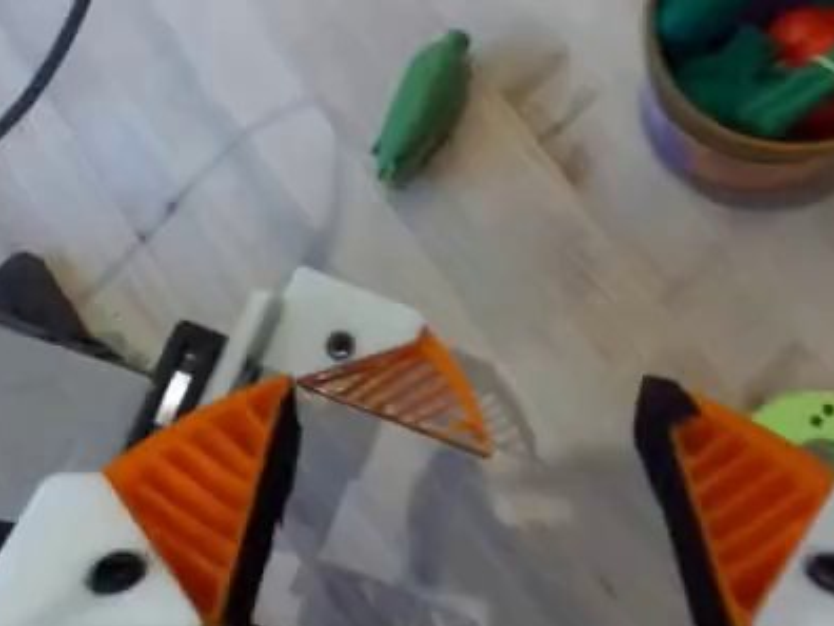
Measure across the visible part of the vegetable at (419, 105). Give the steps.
Actual size ≈ 3.8 cm
Edge pixels: (395, 95), (457, 121)
Size in pixels = √((457 − 395)² + (121 − 95)²) = 67 px
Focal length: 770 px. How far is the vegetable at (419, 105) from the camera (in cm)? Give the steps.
Distance from the camera = focal length × actual size ÷ size in pixels = 770 × 3.8 ÷ 67 = 43.7 cm
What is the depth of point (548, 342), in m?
0.44
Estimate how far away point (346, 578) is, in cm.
45.0
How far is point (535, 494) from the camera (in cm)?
43.8
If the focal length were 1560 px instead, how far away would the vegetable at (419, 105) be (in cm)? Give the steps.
Distance from the camera = focal length × actual size ÷ size in pixels = 1560 × 3.8 ÷ 67 = 88.5 cm
